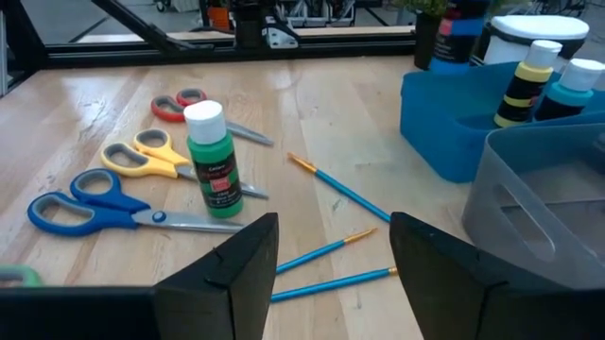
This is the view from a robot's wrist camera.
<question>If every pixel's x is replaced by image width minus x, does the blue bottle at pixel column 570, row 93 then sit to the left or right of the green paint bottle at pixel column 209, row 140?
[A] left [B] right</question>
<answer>A</answer>
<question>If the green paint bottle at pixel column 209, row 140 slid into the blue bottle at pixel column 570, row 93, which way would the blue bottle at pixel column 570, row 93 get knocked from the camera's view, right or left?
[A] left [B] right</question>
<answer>B</answer>
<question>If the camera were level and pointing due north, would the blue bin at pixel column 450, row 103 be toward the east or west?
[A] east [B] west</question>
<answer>A</answer>
